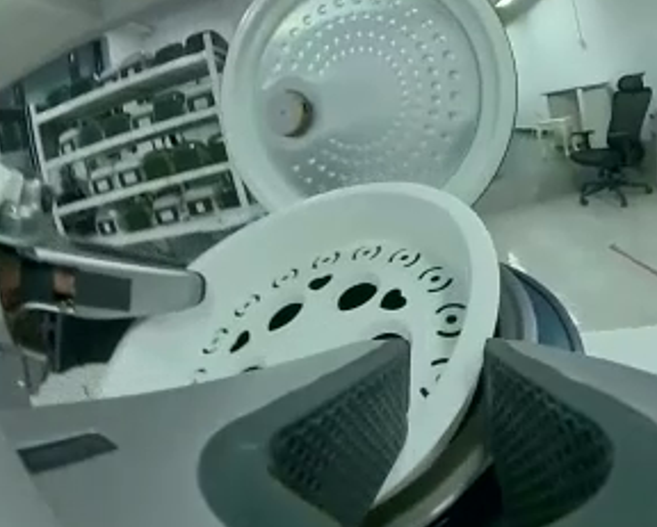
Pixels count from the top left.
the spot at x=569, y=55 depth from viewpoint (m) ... 2.8
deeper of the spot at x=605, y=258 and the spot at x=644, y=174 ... spot at x=644, y=174
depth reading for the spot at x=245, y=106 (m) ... 0.3
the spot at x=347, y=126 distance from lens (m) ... 0.3
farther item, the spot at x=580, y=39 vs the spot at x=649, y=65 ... spot at x=580, y=39
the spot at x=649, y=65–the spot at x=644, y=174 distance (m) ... 1.1
